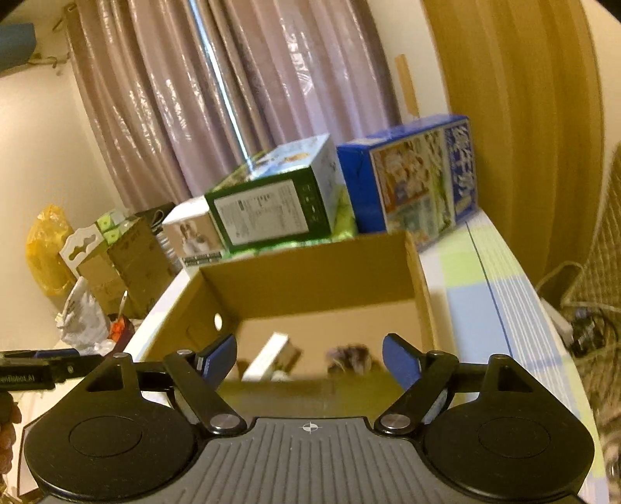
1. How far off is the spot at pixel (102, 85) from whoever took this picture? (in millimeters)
The camera is 1213mm from the spot at pixel (102, 85).
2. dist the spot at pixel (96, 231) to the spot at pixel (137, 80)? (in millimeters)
Straight line: 908mm.
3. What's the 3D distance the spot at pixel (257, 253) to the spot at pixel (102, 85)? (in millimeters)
1812mm
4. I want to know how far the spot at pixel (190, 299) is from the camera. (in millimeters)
That's 417mm.
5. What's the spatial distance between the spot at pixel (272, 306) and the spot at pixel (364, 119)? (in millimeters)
approx 1181mm
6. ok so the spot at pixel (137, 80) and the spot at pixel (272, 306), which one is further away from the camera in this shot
The spot at pixel (137, 80) is further.
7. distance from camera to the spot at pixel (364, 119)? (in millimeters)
About 1286mm.
